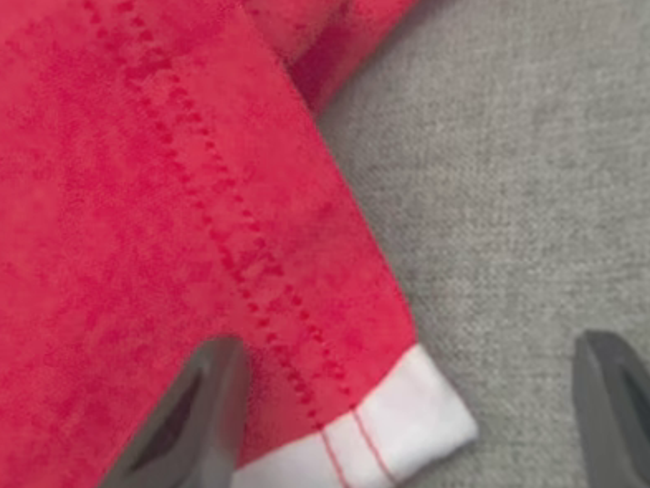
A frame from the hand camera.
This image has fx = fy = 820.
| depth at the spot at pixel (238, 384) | 4.0 inches |
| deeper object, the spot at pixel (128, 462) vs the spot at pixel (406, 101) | the spot at pixel (406, 101) |
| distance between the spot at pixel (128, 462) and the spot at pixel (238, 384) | 0.7 inches |
